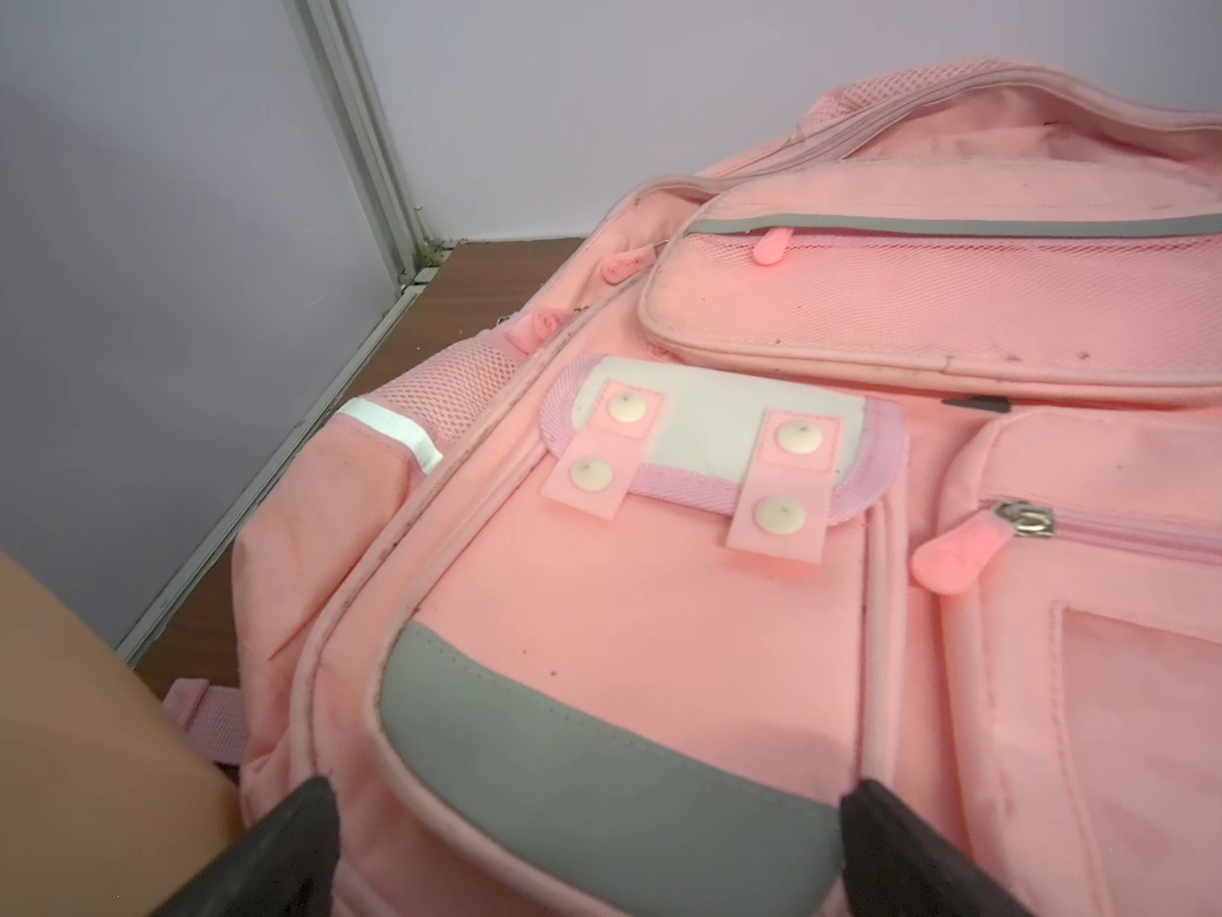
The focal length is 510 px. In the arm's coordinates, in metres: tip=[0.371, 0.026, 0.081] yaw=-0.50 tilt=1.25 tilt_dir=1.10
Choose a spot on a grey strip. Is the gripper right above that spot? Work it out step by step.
Grey strip: pixel (657, 832)
Going straight down, the gripper lands at: (593, 790)
Gap right in the picture ≈ 0.013 m
Gap up in the picture ≈ -0.008 m
Picture right, in the arm's axes = (cos(yaw), sin(yaw)) = (cos(-0.50), sin(-0.50)) = (0.878, -0.479)
Picture up, in the arm's axes = (-sin(yaw), cos(yaw)) = (0.479, 0.878)
Move = gap right × picture right + gap up × picture up = 0.013 × (0.878, -0.479) + (-0.008) × (0.479, 0.878) = (0.008, -0.013) m
Target = tip + move = (0.371, 0.026) + (0.008, -0.013) = (0.379, 0.013) m
Length of the move = √(0.008² + (-0.013)²) = 0.015 m
Lined up (within 0.02 m)? 0.015 < 0.02, so yes
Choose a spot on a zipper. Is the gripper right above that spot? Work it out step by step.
Zipper: pixel (948, 562)
Going straight down, the gripper lands at: (593, 790)
Gap right in the picture ≈ 0.090 m
Gap up in the picture ≈ 0.041 m
Picture right, in the arm's axes = (cos(yaw), sin(yaw)) = (cos(-0.50), sin(-0.50)) = (0.878, -0.479)
Picture up, in the arm's axes = (-sin(yaw), cos(yaw)) = (0.479, 0.878)
Move = gap right × picture right + gap up × picture up = 0.090 × (0.878, -0.479) + 0.041 × (0.479, 0.878) = (0.099, -0.007) m
Target = tip + move = (0.371, 0.026) + (0.099, -0.007) = (0.470, 0.019) m
Length of the move = √(0.099² + (-0.007)²) = 0.099 m
Lined up (within 0.02 m)? 0.099 ≥ 0.02, so no
